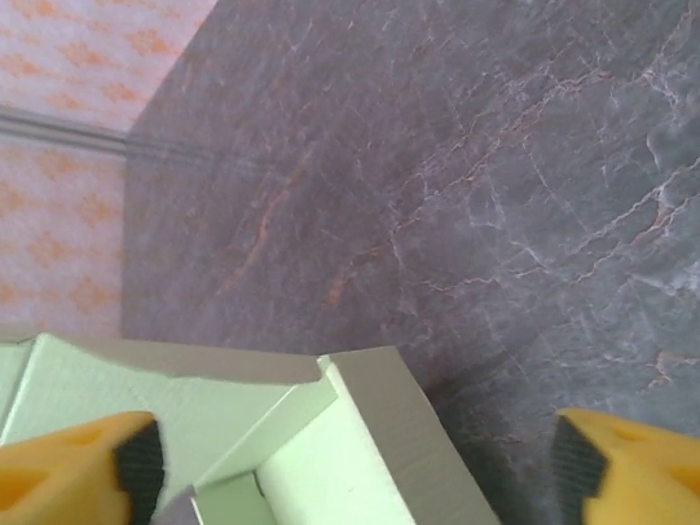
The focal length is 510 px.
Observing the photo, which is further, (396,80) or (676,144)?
(396,80)

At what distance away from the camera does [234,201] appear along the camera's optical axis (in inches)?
18.01

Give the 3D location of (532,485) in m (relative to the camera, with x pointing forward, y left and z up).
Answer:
(0.208, -0.074, -0.091)

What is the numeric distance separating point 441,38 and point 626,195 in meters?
0.135

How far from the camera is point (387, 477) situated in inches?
7.16

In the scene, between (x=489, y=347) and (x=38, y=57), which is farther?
(x=38, y=57)

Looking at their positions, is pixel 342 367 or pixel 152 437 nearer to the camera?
pixel 152 437

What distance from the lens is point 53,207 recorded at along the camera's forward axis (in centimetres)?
79.5

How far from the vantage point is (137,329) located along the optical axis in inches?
26.70

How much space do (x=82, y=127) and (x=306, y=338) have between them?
2.203 ft

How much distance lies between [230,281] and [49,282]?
1.571 feet

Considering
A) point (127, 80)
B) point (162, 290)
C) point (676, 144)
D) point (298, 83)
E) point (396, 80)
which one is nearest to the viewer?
point (676, 144)

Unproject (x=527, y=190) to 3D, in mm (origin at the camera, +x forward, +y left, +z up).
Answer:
(217, -77, 31)

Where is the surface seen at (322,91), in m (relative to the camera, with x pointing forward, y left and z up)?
(0.353, 0.019, 0.121)

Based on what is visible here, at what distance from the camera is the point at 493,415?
22.4cm

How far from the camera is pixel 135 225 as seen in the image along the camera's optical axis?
28.53 inches

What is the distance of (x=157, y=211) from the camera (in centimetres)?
64.7

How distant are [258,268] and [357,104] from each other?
16.1cm

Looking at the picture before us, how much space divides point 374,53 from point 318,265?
5.53 inches

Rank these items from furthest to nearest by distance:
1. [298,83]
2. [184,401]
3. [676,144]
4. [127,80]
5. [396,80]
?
[127,80] → [298,83] → [396,80] → [184,401] → [676,144]

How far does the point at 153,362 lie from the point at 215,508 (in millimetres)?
147

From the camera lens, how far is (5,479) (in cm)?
7.1

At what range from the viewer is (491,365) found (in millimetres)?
227
